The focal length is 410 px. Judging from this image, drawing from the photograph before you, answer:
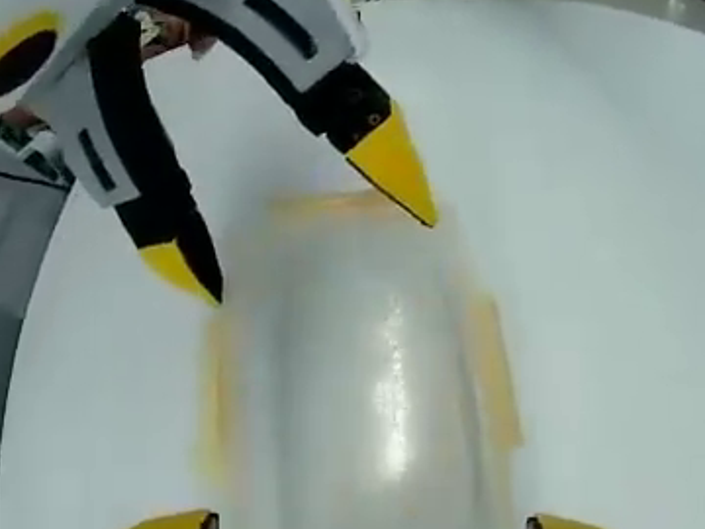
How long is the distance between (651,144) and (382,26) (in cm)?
31.8

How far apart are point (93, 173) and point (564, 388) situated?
251 millimetres

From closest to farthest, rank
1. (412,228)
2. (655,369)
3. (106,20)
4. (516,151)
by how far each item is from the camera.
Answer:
(106,20)
(655,369)
(412,228)
(516,151)

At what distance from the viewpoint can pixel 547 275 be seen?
236 mm

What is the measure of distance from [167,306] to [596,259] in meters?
0.291

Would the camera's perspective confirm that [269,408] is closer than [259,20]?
No

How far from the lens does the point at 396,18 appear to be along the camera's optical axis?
1.449ft

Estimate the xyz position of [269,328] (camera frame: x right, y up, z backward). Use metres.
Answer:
(-0.051, -0.038, -0.246)

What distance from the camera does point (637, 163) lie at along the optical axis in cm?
27.5

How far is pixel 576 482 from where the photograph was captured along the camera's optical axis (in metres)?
0.170

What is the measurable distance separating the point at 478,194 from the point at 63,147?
24.8cm

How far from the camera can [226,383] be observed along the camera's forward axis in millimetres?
231

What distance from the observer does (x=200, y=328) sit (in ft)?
0.833

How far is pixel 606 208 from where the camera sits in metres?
0.256

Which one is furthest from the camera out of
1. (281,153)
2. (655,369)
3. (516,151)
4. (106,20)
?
(281,153)

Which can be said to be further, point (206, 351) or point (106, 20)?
point (206, 351)

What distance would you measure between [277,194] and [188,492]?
0.213m

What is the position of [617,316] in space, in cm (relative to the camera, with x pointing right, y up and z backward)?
(16.2, -2.7, -21.4)

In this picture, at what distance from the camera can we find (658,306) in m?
0.212

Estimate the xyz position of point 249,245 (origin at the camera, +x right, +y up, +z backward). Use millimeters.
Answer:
(-71, 14, -282)

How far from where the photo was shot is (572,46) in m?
0.377

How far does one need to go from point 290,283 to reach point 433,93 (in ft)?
0.713
